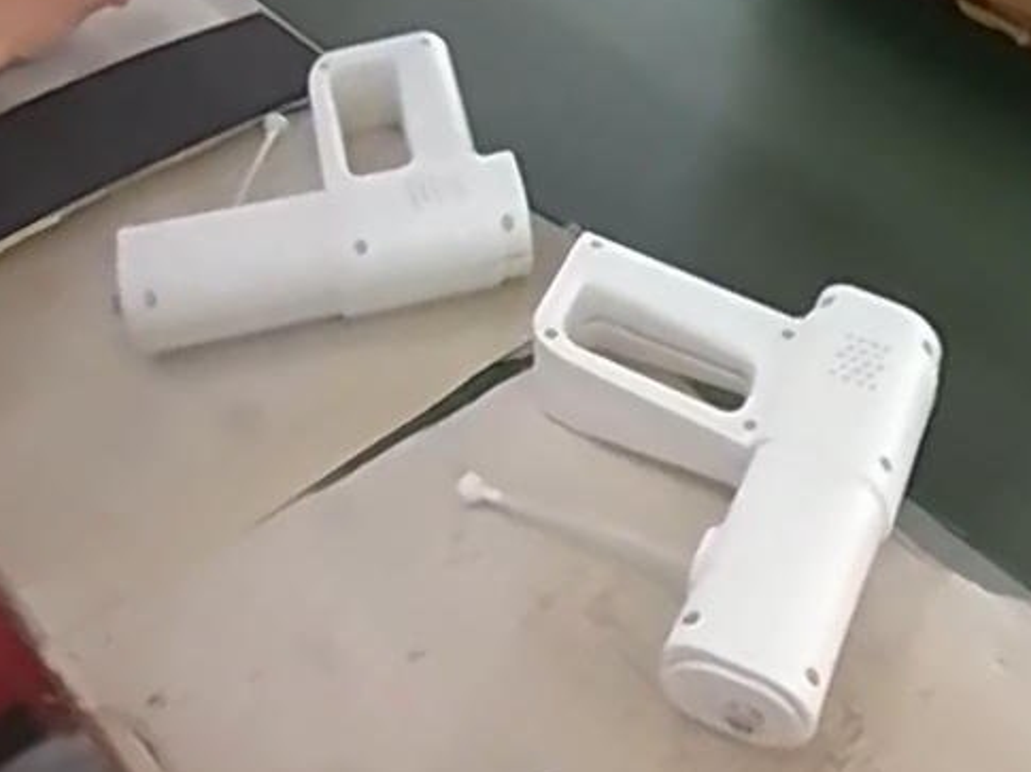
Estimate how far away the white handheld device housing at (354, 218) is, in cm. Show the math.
Edge pixels: (116, 243), (516, 159)
Actual size: about 22.8 cm
Apparent size = sqrt((516 - 116)^2 + (243 - 159)^2) = 409 px
Focal length: about 1290 px
Distance = focal length * actual size / apparent size = 1290 * 22.8 / 409 = 71.9 cm
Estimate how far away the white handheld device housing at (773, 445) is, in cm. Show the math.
Edge pixels: (854, 286), (708, 727)
Actual size: about 21.1 cm
Apparent size = sqrt((854 - 708)^2 + (727 - 286)^2) = 465 px
Distance = focal length * actual size / apparent size = 1290 * 21.1 / 465 = 58.5 cm
